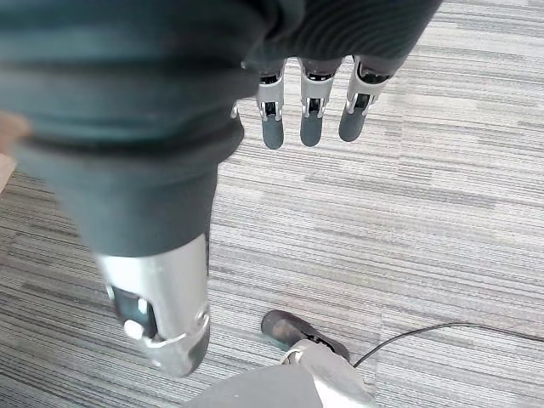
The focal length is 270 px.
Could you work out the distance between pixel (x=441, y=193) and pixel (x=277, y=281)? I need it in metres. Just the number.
0.377

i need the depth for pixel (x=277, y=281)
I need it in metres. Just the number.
0.537

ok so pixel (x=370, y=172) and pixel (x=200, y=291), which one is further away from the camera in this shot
pixel (x=370, y=172)

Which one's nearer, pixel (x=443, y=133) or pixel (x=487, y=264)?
pixel (x=487, y=264)

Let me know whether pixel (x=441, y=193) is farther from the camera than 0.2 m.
Yes

